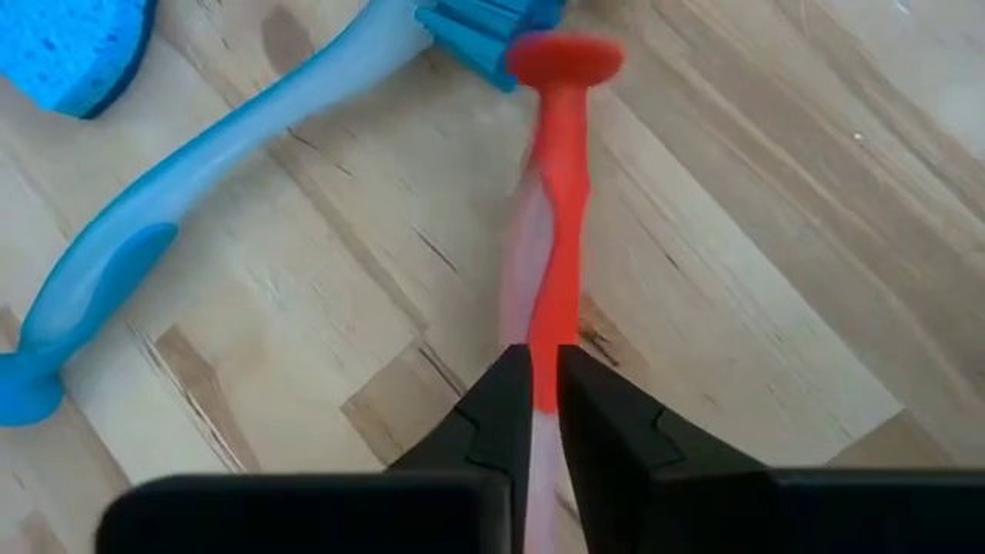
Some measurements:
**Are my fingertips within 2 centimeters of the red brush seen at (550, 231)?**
Nope

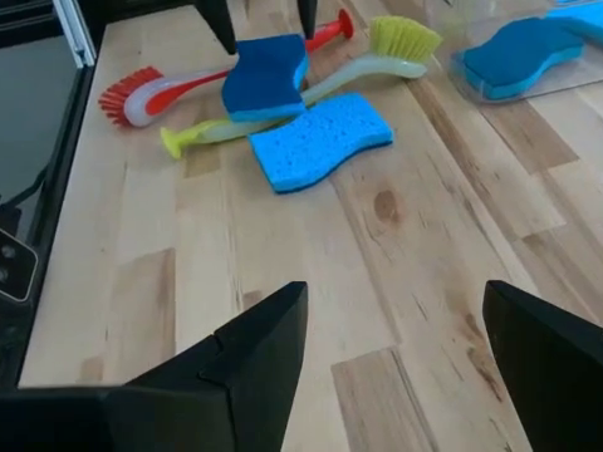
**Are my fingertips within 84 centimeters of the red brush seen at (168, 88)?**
Yep

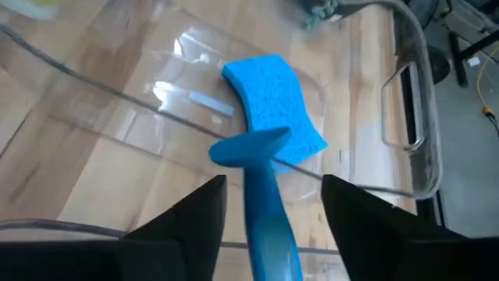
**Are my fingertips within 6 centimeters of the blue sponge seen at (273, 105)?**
Nope

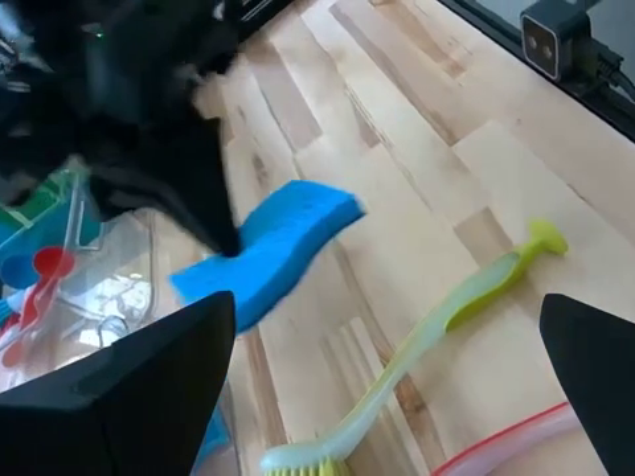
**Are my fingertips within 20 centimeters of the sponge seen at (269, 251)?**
Yep

